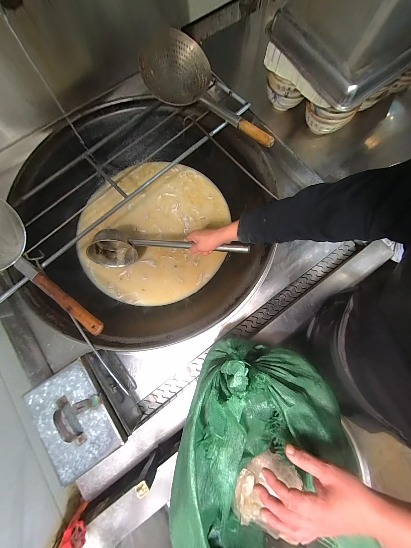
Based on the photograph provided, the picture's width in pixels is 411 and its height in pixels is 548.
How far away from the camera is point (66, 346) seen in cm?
64.8

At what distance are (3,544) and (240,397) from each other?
23.13 inches

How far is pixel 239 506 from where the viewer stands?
1.339 ft

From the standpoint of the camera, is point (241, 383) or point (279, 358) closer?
point (241, 383)

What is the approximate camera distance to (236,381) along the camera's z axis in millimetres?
390

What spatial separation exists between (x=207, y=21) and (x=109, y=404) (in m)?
1.806

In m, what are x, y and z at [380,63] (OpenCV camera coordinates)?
(0.452, -0.543, 0.497)

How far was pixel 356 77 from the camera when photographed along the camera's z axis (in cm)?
51.9

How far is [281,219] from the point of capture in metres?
0.427

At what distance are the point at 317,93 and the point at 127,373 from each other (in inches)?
42.43

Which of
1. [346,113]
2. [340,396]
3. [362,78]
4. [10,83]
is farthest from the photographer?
[10,83]

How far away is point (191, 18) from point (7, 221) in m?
1.420

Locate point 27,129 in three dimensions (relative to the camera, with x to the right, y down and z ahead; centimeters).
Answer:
(-75.2, -60.9, 81.4)

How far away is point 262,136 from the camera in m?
0.681

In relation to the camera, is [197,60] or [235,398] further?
[197,60]

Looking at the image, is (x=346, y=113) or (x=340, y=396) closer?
(x=340, y=396)

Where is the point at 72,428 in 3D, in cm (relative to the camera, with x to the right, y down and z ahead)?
(-33.2, 38.5, 48.0)

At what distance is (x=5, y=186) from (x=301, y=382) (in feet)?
4.258

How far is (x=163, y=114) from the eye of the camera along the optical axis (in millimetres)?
823

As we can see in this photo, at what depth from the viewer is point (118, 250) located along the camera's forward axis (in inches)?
31.88

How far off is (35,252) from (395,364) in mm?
932

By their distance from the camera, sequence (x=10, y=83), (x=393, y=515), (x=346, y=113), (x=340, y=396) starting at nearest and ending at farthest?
(x=393, y=515) < (x=340, y=396) < (x=346, y=113) < (x=10, y=83)

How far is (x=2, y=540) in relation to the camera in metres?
0.403
